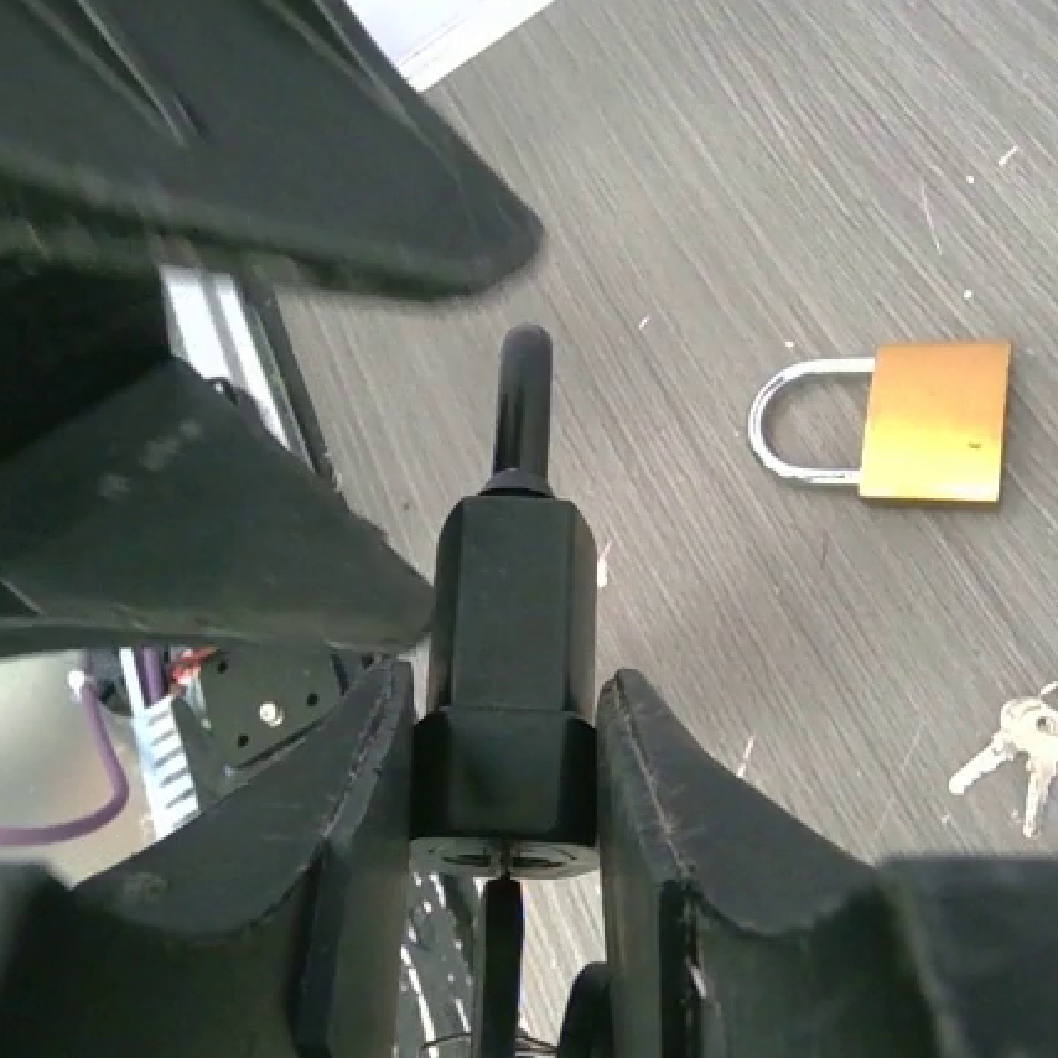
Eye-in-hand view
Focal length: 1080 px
Query: how long is the brass padlock seen at (942, 382)
Use meters. Tell me briefly.
Result: Roughly 0.100 metres.
Query: Work out how far the brass padlock seen at (942, 382) is from the camera's viewpoint. Use meters. Tell me briefly.
Result: Roughly 0.407 metres from the viewpoint.
